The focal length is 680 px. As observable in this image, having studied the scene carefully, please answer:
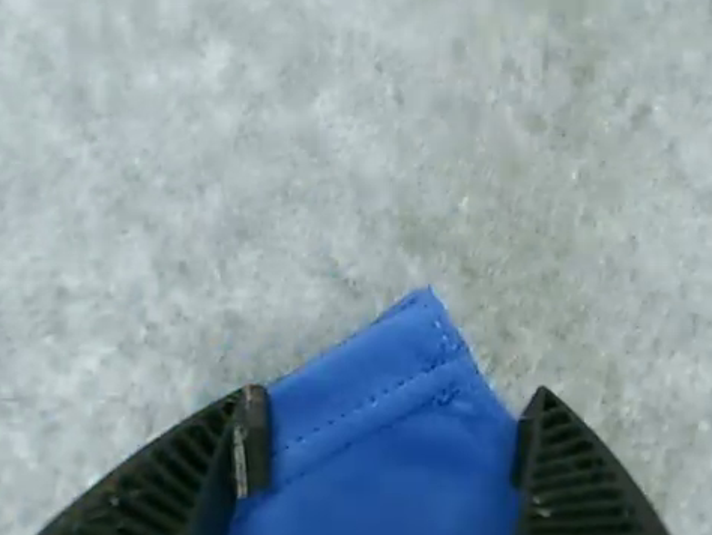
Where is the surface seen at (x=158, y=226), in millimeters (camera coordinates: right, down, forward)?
(-34, -7, 115)

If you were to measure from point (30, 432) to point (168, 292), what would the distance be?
0.108 ft

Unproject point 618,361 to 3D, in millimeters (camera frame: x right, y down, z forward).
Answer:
(48, 17, 130)

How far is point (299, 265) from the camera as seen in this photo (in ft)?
0.40

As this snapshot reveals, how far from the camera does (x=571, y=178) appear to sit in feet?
0.42

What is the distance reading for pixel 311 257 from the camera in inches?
4.76

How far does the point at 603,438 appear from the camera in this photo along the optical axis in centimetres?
13.0

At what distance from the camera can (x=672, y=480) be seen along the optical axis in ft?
0.44

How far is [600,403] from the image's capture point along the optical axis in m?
0.13

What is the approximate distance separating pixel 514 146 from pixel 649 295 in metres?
0.04

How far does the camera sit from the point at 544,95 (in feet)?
0.42

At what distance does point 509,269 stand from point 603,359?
0.02m

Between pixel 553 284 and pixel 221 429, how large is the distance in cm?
6.4

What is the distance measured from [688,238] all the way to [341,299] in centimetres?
6.5

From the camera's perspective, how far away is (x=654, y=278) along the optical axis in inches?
5.16

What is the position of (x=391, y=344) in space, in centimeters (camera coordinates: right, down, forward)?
(0.6, 1.3, 11.7)

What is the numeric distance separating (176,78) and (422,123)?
0.143 feet

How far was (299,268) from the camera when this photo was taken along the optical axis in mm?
121
